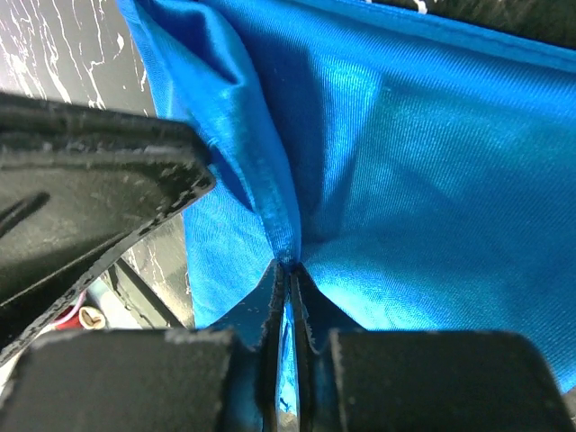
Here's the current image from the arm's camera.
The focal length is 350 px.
Looking at this photo, what's the depth of the surface at (247, 175)? Answer in m.

I'd say 0.116 m.

Range to the surface at (247, 310)? Answer in m.

Around 0.090 m.

From the camera, how far is the surface at (31, 135)? Answer in m.

I'd say 0.066 m.

Is the surface at (328, 211) nearer the camera than the surface at (557, 339) is?

No

What distance is the surface at (1, 223) from the camera at? Answer in m.

Depth: 0.068 m.

